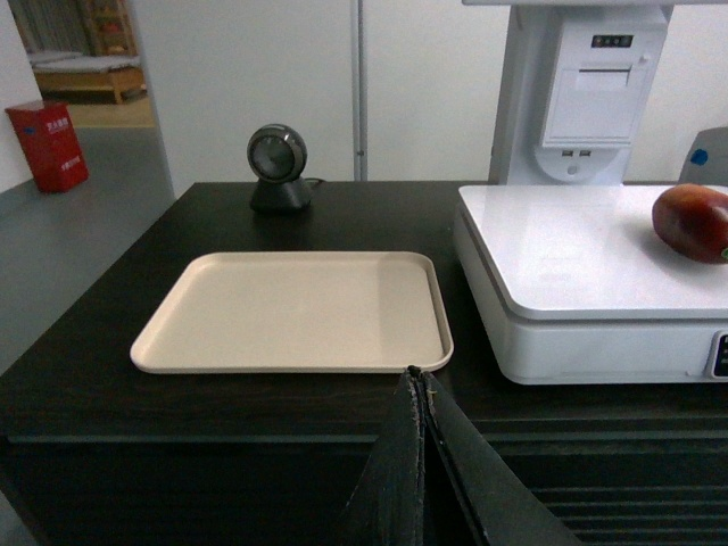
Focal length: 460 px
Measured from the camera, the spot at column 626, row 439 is 36.9cm away.
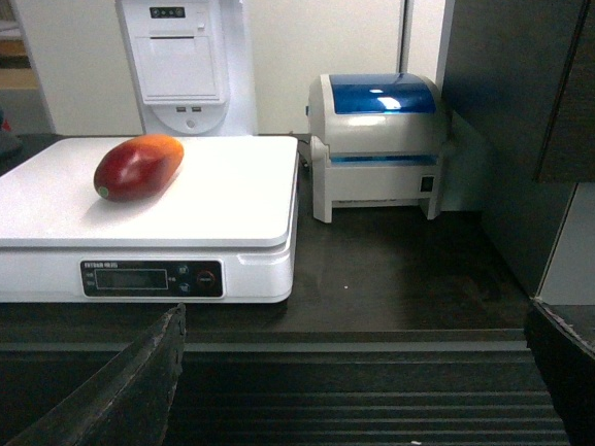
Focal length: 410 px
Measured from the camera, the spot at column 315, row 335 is 39.5cm away.
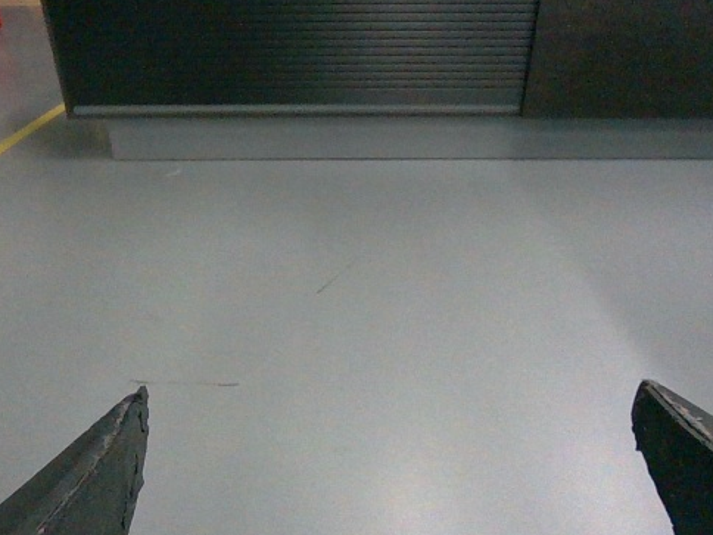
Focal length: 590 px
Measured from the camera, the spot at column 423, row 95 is 159.7cm away.
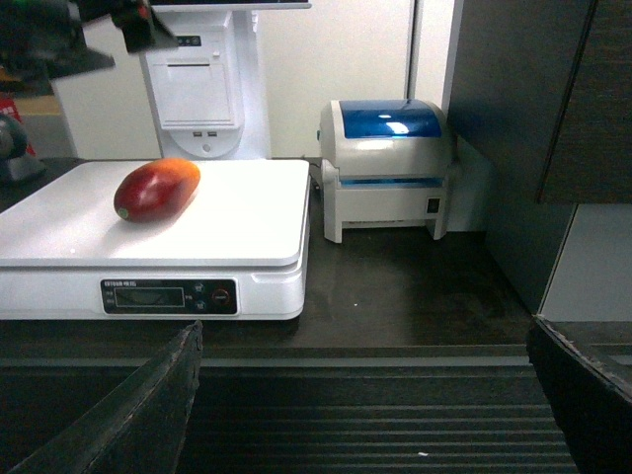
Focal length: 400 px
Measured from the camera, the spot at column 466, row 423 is 43.6cm away.
